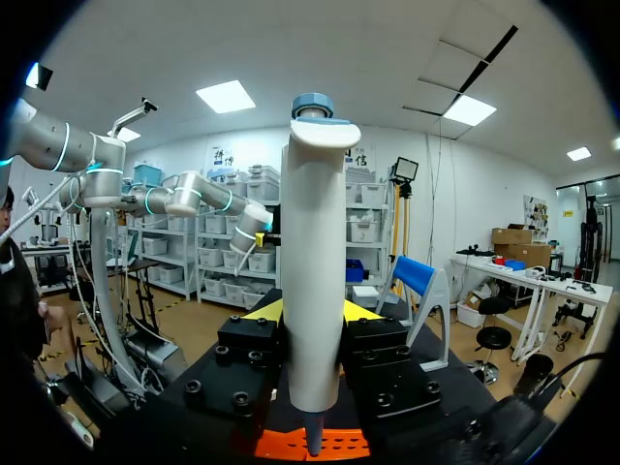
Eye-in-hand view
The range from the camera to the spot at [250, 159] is 285.4 cm.
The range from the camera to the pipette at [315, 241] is 7.6 cm.
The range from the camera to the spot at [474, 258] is 186.3 cm.
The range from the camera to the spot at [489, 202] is 249.7 cm.
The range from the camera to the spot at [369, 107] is 220.2 cm.
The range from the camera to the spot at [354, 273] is 208.9 cm.
